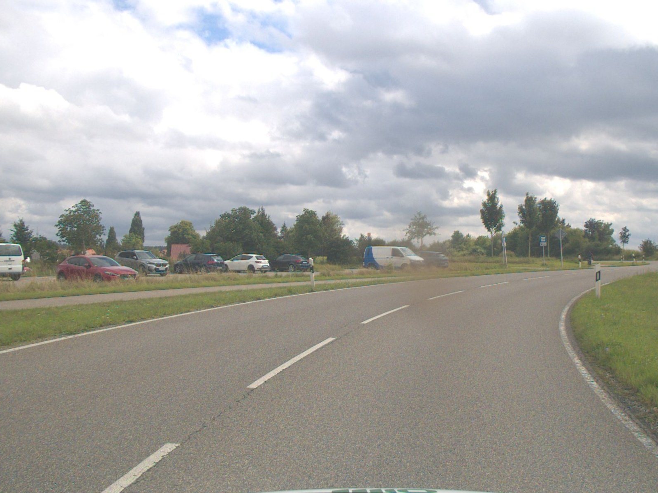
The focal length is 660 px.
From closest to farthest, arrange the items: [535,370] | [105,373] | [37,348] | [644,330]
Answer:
1. [105,373]
2. [535,370]
3. [37,348]
4. [644,330]

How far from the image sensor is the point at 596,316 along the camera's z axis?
43.5ft

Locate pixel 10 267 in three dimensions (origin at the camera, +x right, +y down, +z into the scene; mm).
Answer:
(-17155, 1077, 36370)

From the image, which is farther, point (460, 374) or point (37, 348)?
point (37, 348)

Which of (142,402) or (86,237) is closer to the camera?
(142,402)

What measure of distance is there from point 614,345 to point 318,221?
5084cm

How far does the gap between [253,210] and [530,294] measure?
139ft

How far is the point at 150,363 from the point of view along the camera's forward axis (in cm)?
824

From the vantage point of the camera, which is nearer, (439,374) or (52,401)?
(52,401)

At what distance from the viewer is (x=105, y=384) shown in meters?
6.99

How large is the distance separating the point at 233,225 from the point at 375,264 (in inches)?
578

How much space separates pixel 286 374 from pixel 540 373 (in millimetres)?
3116

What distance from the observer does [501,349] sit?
32.5 ft

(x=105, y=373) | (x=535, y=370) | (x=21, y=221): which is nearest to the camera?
(x=105, y=373)

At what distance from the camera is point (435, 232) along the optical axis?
74.6m

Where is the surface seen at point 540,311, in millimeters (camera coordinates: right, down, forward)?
(5014, 1460, 15611)

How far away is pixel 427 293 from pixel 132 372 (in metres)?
13.6

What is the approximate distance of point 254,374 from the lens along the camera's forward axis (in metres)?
7.82

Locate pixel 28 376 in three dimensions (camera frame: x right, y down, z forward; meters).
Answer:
(-3.21, 1.33, 7.22)

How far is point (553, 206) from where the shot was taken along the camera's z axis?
7575 centimetres

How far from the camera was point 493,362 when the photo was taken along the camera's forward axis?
886cm

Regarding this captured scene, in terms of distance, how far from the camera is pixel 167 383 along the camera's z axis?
23.5 ft

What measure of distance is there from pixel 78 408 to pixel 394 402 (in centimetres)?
291
